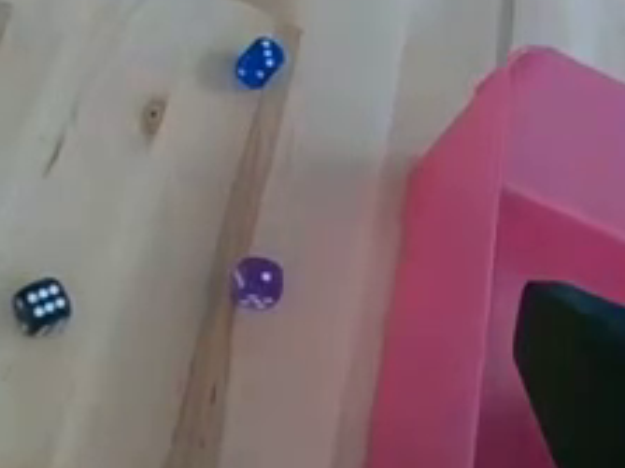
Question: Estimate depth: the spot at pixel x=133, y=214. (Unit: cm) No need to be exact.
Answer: 31 centimetres.

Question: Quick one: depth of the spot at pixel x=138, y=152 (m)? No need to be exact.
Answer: 0.32 metres.

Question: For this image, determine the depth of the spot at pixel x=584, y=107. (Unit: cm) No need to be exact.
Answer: 34 centimetres.

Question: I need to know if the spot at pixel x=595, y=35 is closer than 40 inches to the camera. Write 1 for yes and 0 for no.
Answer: 1

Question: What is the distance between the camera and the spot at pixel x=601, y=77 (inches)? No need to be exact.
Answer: 13 inches.

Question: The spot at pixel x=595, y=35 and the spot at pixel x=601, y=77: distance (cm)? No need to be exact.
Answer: 13 centimetres.

